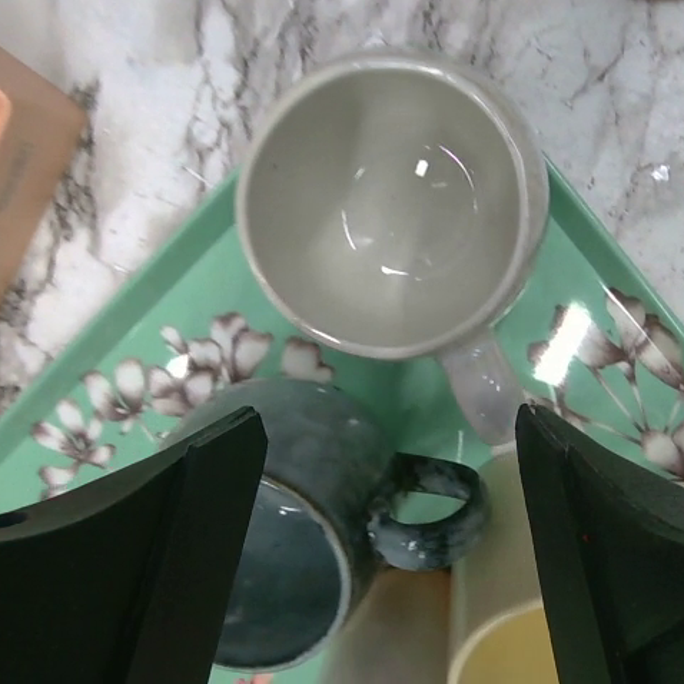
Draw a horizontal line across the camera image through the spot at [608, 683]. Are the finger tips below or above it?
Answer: above
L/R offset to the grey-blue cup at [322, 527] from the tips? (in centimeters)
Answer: left 2.2 centimetres
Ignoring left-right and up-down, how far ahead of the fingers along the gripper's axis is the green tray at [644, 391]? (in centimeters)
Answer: 5.8 centimetres
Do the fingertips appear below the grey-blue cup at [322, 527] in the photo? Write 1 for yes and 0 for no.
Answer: 0
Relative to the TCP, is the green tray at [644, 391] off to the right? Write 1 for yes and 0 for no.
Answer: 1
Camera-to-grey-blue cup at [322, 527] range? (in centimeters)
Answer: 17.3 centimetres
